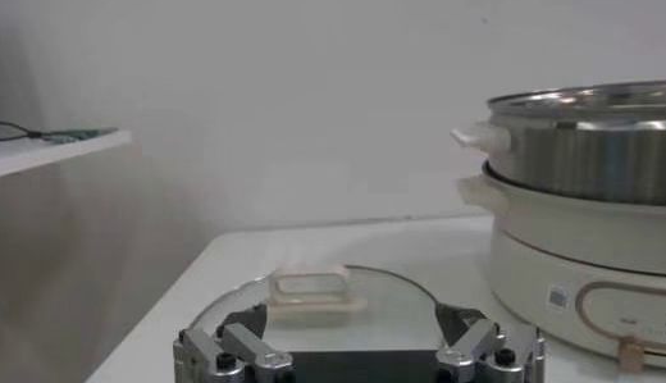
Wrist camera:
- Estimate the distance that separates the surface at x=174, y=337 and the cover near x=314, y=295.
- 16.7 centimetres
- Distance of the cover near x=314, y=295 from the lens?
- 45.5 centimetres
- How far off is the surface at x=443, y=80 from the surface at x=593, y=224?
- 43.3 centimetres
- Camera-wise, the surface at x=174, y=337 or the surface at x=443, y=80, which is closer?
- the surface at x=174, y=337
- If I'm looking through this camera, how far away is the surface at x=468, y=374?
- 15.4 centimetres
